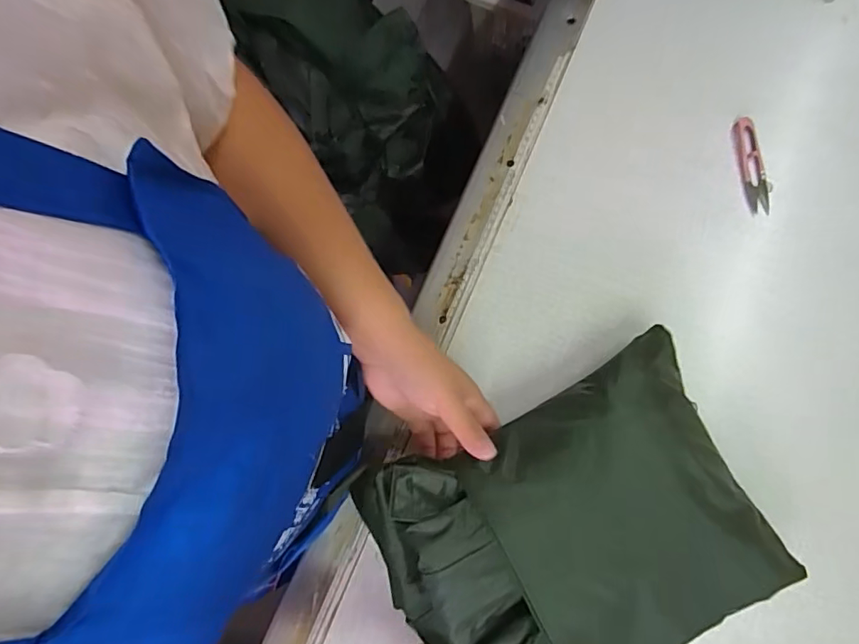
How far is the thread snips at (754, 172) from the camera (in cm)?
53.6
